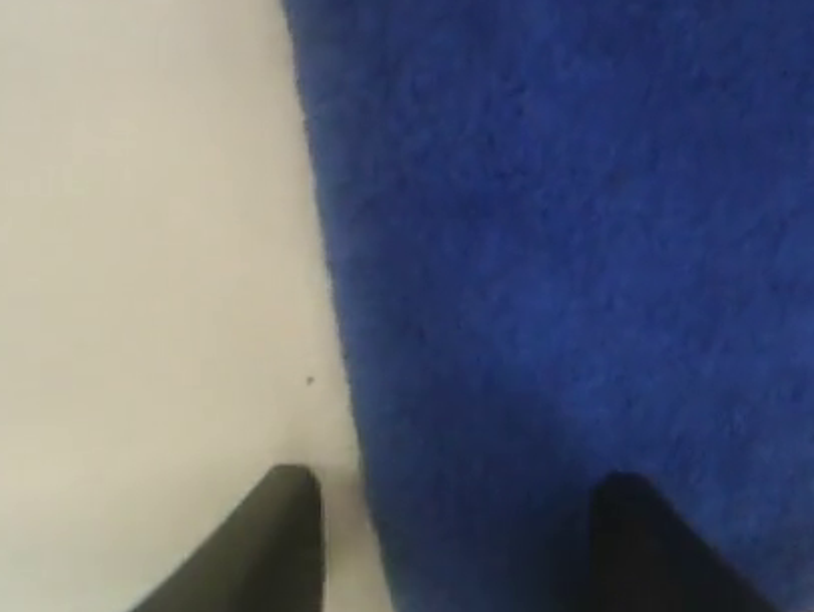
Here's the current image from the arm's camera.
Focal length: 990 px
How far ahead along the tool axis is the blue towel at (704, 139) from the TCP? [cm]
1.9 centimeters
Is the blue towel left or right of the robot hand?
Right
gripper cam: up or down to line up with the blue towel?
Up
